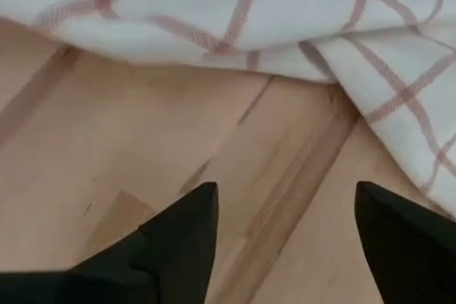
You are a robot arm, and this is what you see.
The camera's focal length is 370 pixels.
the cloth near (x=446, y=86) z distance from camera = 234 millimeters
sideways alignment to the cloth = right: 111 millimeters
